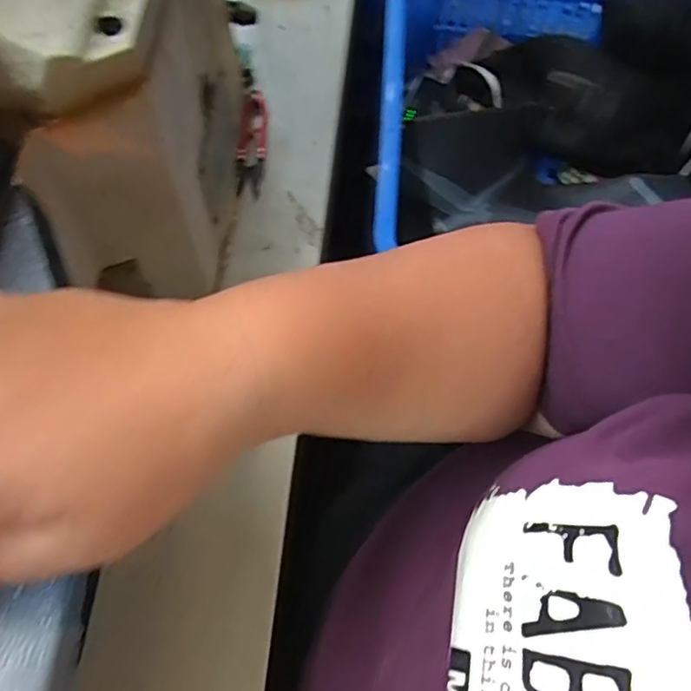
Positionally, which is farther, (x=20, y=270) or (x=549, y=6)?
(x=549, y=6)

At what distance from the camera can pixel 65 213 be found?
277 millimetres

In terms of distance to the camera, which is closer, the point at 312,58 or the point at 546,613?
the point at 546,613

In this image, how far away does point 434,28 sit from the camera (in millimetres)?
665

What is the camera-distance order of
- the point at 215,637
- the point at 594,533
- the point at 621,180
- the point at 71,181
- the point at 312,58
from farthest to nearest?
the point at 621,180, the point at 312,58, the point at 215,637, the point at 71,181, the point at 594,533

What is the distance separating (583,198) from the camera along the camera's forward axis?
637mm

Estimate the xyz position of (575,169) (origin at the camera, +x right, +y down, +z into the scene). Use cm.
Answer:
(26.7, -20.3, 66.2)

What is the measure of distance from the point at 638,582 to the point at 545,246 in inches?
6.21

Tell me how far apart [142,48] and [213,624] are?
0.314 meters

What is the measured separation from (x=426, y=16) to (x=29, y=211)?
1.902ft

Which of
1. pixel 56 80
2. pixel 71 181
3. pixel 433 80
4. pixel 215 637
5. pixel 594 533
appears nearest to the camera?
pixel 594 533

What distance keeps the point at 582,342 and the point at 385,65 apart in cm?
39.5

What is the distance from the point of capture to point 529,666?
205 mm

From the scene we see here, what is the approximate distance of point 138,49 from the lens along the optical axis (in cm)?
24.3

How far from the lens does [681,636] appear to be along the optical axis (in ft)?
0.580

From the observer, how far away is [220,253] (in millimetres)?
425

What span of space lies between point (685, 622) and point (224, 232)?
35.9cm

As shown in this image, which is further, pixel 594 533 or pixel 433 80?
pixel 433 80

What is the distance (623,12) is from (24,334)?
654 mm

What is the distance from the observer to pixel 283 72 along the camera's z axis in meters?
0.492

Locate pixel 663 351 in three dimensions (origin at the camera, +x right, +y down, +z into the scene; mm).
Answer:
(130, 2, 233)

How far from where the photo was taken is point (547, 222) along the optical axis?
0.293m

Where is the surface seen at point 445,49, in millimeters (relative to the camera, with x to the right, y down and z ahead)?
(118, -348, 673)
